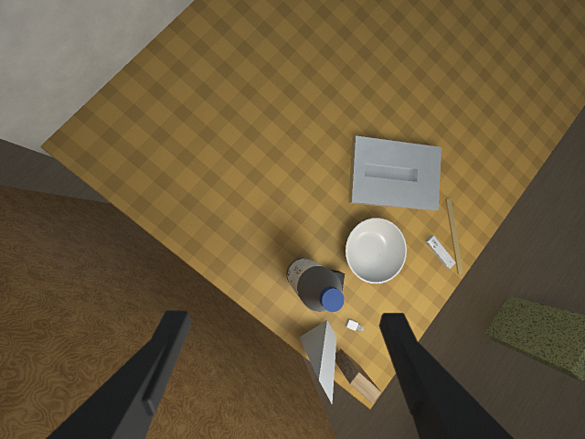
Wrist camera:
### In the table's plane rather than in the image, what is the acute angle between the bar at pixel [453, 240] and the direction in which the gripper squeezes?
around 80°

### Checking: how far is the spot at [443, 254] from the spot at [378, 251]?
around 15 centimeters

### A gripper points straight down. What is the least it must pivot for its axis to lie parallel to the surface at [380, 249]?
around 88°

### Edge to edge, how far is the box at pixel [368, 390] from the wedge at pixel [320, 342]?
around 2 centimeters

